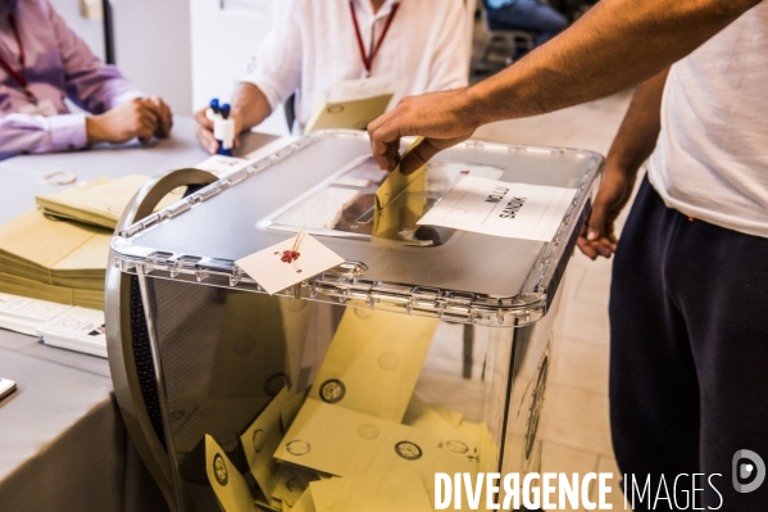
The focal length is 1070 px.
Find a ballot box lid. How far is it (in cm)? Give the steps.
Location: (346, 231)
Endpoints: (127, 227), (577, 235)
Apparent size = sqrt((577 - 127)^2 + (235 - 227)^2) = 450 px
Actual size: about 43.7 cm
Distance from the camera = focal length * actual size / apparent size = 1070 * 43.7 / 450 = 103.9 cm
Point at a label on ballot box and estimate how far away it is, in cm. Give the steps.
Location: (501, 208)
Endpoints: (430, 209), (567, 209)
Apparent size = 567 - 430 = 137 px
Actual size: about 14.4 cm
Distance from the camera = focal length * actual size / apparent size = 1070 * 14.4 / 137 = 112.5 cm
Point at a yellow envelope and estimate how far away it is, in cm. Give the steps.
Location: (99, 200)
Endpoints: (37, 204), (182, 190)
Apparent size = sqrt((182 - 37)^2 + (204 - 190)^2) = 146 px
Actual size: about 18.3 cm
Distance from the camera = focal length * actual size / apparent size = 1070 * 18.3 / 146 = 134.1 cm
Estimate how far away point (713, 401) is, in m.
1.174
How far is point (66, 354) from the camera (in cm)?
116.3
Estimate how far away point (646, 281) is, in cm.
134.4
